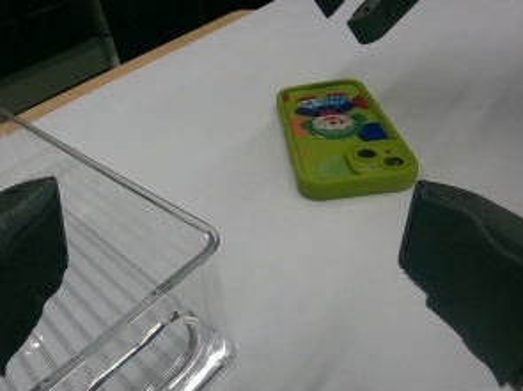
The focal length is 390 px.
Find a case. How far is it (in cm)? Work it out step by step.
Position in the image: (346, 137)
Endpoints: (288, 148), (396, 130)
Size in pixels = √((396 − 288)² + (148 − 130)²) = 109 px
True size ≈ 7.8 cm
Distance from the camera = focal length × true size ÷ size in pixels = 390 × 7.8 ÷ 109 = 27.9 cm
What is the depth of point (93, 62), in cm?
183.9
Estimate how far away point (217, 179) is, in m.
0.287
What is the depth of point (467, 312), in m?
0.076
